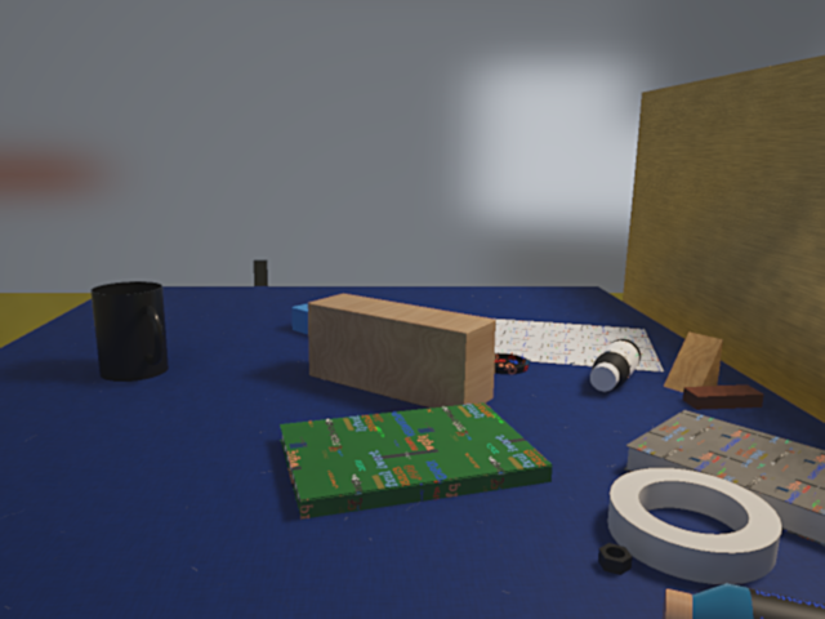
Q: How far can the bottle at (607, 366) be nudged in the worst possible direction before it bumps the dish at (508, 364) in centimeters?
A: 8.3
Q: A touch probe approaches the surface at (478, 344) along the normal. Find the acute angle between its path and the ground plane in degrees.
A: 0
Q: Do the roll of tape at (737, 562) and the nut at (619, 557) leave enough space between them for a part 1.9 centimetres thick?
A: No.
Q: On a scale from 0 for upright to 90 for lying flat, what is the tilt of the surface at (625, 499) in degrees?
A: 90
